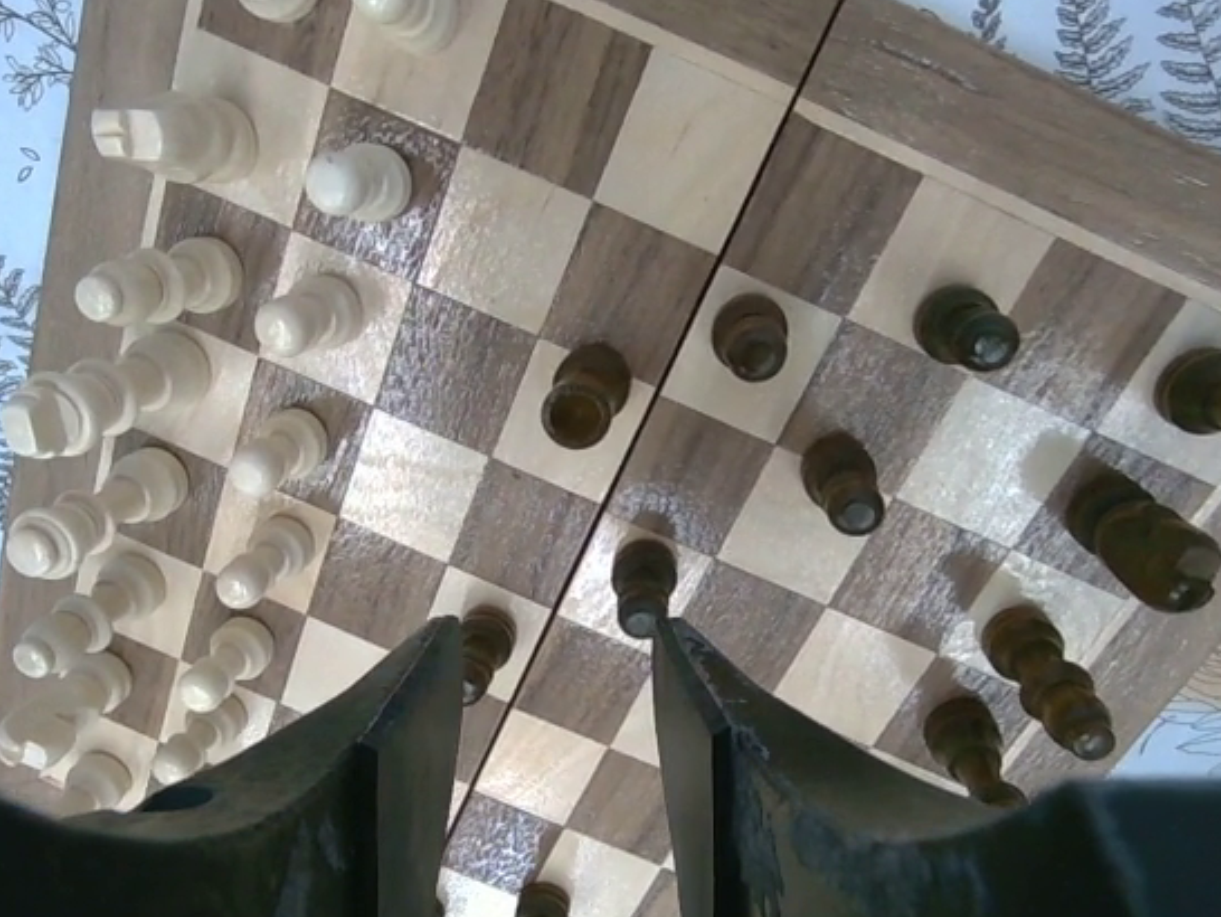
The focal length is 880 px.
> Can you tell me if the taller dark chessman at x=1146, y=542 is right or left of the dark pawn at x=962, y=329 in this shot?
right
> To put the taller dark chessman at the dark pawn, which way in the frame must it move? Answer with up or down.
up
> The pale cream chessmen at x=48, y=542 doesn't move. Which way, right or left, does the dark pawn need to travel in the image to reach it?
left
